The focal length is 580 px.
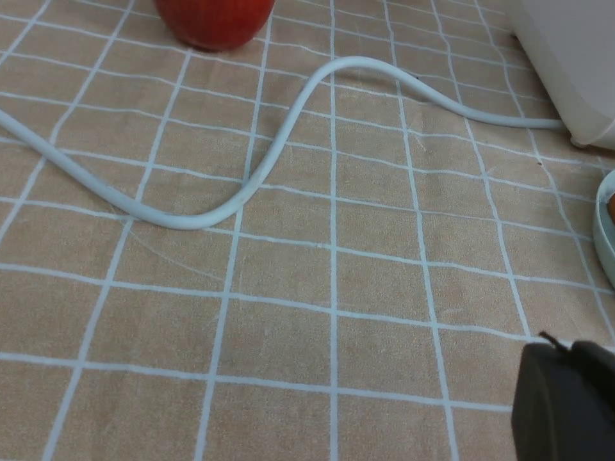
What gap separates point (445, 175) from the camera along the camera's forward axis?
1.146ft

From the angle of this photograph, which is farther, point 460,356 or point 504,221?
point 504,221

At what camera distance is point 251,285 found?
25.0 cm

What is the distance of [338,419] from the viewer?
0.22m

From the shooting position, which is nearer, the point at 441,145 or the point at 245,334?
the point at 245,334

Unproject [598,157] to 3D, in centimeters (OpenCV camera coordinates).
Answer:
(20.7, -5.2, 40.2)

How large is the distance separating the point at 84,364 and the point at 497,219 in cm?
23.2

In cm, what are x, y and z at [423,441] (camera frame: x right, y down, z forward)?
(4.4, 8.1, 22.0)

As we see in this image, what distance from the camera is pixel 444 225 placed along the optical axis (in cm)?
31.5

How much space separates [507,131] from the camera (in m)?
0.41

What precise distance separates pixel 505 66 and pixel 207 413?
16.08 inches

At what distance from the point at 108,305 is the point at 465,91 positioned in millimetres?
319

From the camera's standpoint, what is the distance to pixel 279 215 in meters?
0.28

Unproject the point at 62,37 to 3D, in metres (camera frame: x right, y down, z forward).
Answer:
(-0.138, -0.109, 0.339)

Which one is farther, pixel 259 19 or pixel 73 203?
pixel 259 19

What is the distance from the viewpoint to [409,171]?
13.48 inches

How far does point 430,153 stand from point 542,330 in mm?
134

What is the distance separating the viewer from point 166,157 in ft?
0.95

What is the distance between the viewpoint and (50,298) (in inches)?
8.64

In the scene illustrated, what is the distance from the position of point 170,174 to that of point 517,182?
21.5cm

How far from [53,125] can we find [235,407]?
0.556 feet
